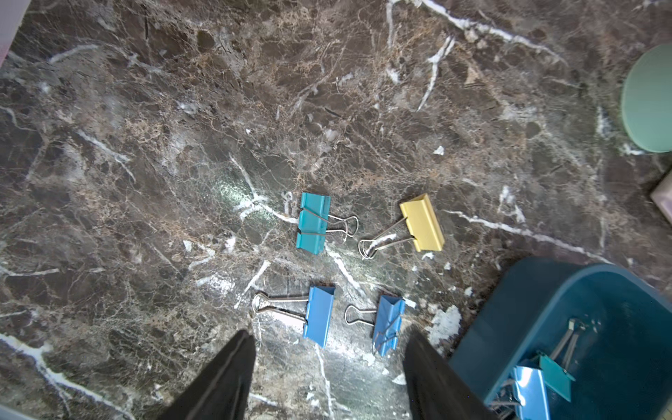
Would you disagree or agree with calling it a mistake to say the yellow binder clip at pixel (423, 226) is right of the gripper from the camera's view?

disagree

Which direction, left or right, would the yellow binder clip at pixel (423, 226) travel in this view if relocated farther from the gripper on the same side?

right

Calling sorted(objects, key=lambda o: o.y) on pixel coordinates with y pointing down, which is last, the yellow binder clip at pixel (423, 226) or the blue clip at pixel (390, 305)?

the blue clip

